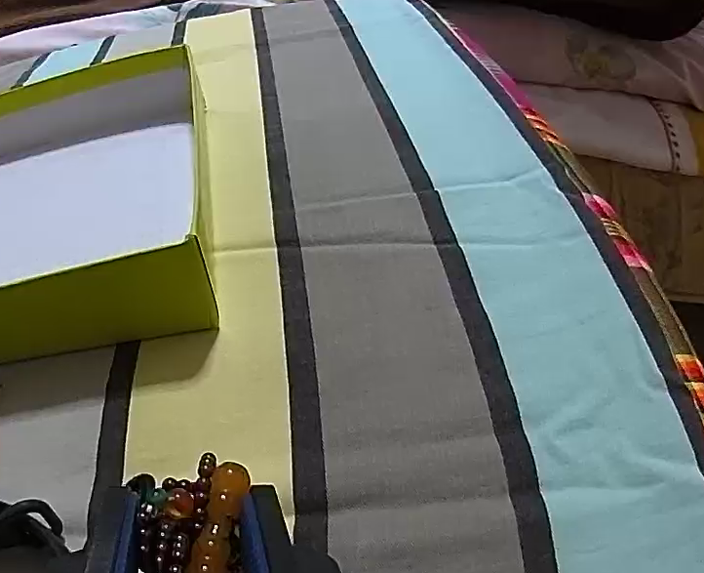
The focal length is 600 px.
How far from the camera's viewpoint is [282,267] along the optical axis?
0.19 meters

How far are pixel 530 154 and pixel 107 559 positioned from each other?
0.654 feet

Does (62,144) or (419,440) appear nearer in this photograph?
(419,440)

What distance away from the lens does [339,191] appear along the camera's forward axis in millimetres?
218

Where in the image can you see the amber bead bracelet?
(204,555)

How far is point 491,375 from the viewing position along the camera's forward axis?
0.511 ft

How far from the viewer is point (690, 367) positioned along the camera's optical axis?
15.3 centimetres

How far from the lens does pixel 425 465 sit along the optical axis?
0.14 m

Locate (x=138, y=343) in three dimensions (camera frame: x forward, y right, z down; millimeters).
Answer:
(171, -64, 17)

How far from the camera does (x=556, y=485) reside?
5.19 inches

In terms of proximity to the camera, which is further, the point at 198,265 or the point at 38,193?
the point at 38,193

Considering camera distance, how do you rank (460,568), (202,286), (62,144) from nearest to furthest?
(460,568), (202,286), (62,144)

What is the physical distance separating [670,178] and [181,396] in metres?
0.49

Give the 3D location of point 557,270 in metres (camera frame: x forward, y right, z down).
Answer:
(0.180, 0.064, -0.006)

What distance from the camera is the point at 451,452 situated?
141 millimetres

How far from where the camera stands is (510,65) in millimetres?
504

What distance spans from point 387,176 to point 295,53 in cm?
13.7

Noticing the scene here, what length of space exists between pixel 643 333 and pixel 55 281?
166 millimetres
